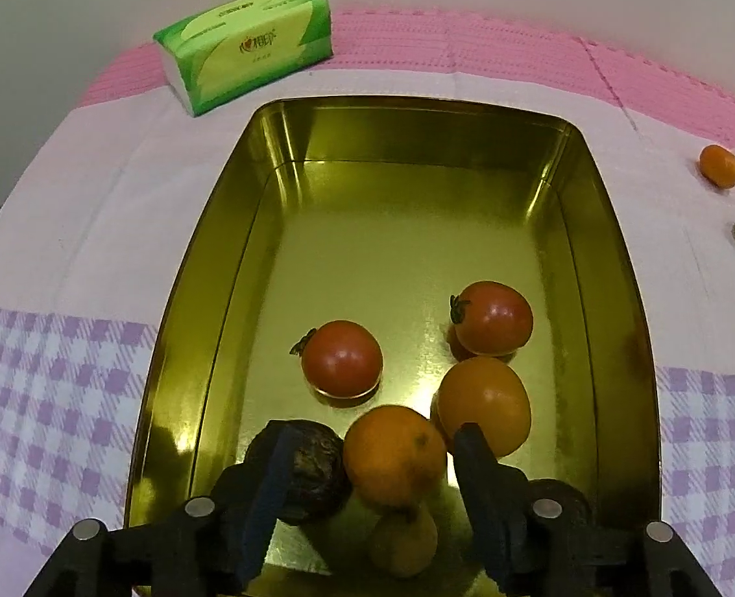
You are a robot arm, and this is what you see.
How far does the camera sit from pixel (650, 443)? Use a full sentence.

The image puts pixel (650, 443) at a depth of 10.3 cm.

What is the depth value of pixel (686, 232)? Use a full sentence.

The depth at pixel (686, 232) is 20.3 cm.

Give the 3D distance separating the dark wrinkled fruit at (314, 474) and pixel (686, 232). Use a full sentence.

Taking depth into account, the dark wrinkled fruit at (314, 474) and pixel (686, 232) are 26.8 cm apart.

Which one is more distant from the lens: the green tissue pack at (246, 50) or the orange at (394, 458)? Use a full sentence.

In terms of distance to the camera, between the green tissue pack at (246, 50) and the orange at (394, 458) the larger belongs to the green tissue pack.

